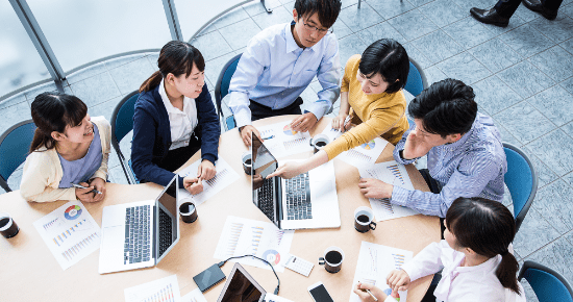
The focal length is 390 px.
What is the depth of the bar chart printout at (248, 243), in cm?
175.6
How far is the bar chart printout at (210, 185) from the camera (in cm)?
198.9
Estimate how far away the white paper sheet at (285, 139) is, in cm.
217.0
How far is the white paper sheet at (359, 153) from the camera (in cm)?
210.4
